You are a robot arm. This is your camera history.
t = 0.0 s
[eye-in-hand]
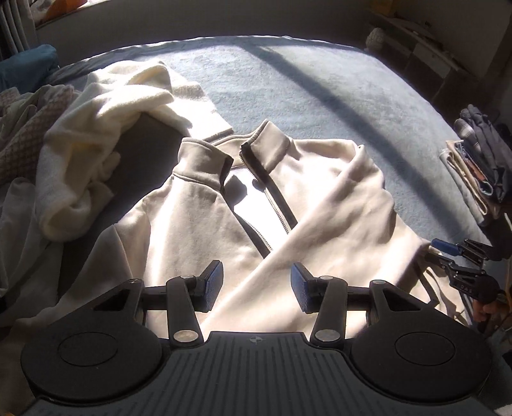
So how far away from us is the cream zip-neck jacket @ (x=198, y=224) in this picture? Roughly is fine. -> 299 mm from the camera.
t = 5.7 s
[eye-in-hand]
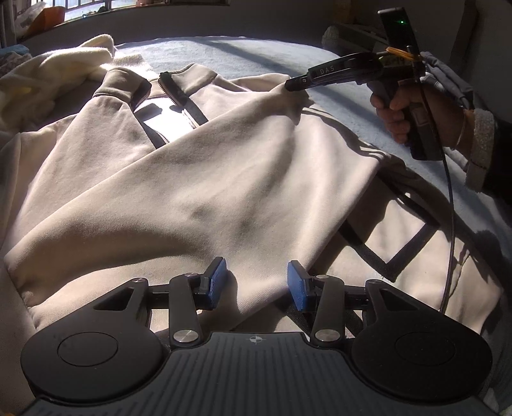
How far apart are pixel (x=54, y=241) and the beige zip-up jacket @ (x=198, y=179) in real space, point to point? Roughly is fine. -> I'd say 128 mm.
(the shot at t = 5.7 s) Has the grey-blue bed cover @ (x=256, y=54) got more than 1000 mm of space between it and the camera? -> no
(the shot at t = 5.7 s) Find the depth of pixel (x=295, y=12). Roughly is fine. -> It's about 1226 mm away.
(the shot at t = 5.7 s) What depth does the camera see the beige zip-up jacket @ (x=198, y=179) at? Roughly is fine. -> 199 mm from the camera.
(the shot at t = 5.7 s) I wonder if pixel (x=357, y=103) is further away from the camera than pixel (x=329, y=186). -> yes
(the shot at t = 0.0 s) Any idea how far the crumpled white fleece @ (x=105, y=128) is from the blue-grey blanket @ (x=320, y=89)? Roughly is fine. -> My estimate is 506 mm.
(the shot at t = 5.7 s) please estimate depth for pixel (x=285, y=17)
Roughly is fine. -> That's 1240 mm.
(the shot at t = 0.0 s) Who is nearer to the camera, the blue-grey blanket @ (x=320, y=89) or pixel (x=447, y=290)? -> I'd say pixel (x=447, y=290).
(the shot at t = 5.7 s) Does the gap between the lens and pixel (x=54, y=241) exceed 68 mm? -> yes
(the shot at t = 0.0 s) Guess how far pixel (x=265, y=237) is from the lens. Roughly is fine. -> It's roughly 324 mm from the lens.
